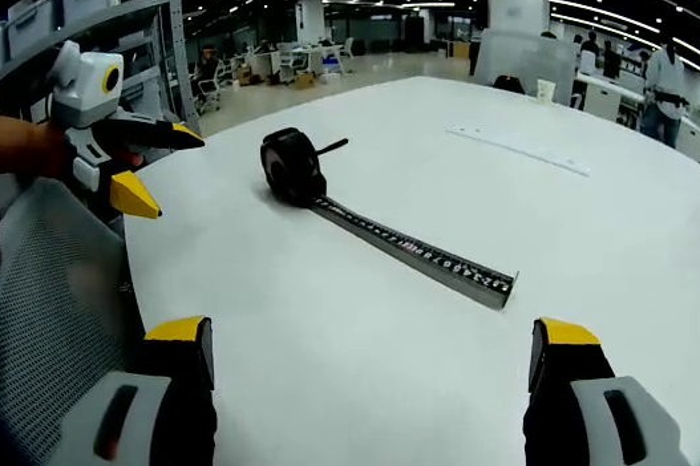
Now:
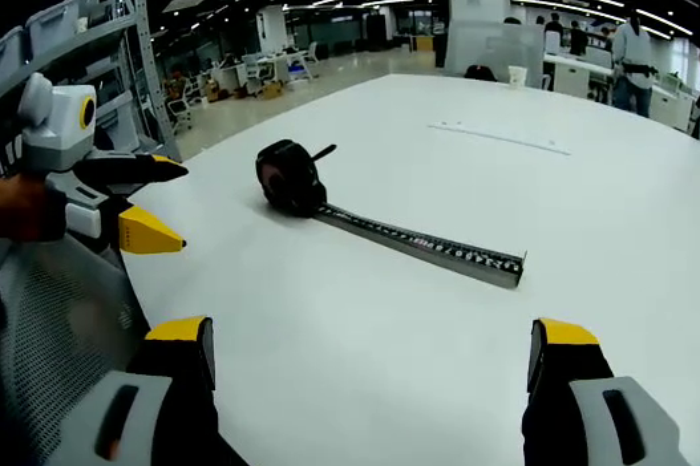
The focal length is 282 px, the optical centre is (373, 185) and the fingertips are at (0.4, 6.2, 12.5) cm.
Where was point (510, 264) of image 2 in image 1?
[500, 283]
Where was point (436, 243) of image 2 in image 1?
[425, 250]
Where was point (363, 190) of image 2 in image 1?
[365, 187]
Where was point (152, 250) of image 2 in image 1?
[133, 212]
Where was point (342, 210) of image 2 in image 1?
[338, 204]
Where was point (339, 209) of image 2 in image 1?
[336, 203]
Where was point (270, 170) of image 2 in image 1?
[272, 156]
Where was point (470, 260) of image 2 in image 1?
[458, 273]
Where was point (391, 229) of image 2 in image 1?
[382, 229]
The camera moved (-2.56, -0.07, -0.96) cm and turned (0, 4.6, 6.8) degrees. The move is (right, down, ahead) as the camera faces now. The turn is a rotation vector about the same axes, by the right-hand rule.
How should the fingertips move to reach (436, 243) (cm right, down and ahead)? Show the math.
Match in image 1: (425, 250)
Lens distortion: small
Without the rotation = (425, 250) rotated by (0, -4.6, -6.8) degrees = (409, 244)
Shift in x = 409 - 436 = -27 px
Pixels from centre = 409 - 373 = 36 px
Depth = (focal length · move right - pixels from centre · move ahead) / shift = (282 · (-2.56) - 36 · (-0.96)) / (-27) = (-721.92 - (-34.56)) / (-27) = -687.36 / (-27) = 25.5 cm
Right of the camera ≈ 5.8 cm
Down from the camera ≈ 5.4 cm
From the fingertips = (right, down, depth) - fingertips = (5.8, 5.4, 25.5) - (0.4, 6.2, 12.5) = (5.4, -0.8, 13.0) cm
If I closed now, would that point be between the fingertips? no
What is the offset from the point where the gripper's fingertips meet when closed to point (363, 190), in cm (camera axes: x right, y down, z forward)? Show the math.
Match in image 1: (365, 187)
Lens distortion: small
Without the rotation = (365, 187) rotated by (0, -4.6, -6.8) degrees = (343, 189)
Shift in x = 343 - 363 = -20 px
Pixels from centre = 343 - 373 = -30 px
Depth = (focal length · move right - pixels from centre · move ahead) / shift = (282 · (-2.56) - (-30) · (-0.96)) / (-20) = (-721.92 - 28.8) / (-20) = -750.72 / (-20) = 37.5 cm
Right of the camera = (x - centre x) · depth / focal length = (363 - 373) · 37.5 / 282 = -1.3 cm
Down from the camera = (y - centre y) · depth / focal length = (190 - 185) · 37.5 / 282 = 0.7 cm
From the fingertips = (right, down, depth) - fingertips = (-1.3, 0.7, 37.5) - (0.4, 6.2, 12.5) = (-1.7, -5.5, 25.0) cm
If I closed now, would that point be between the fingertips? no
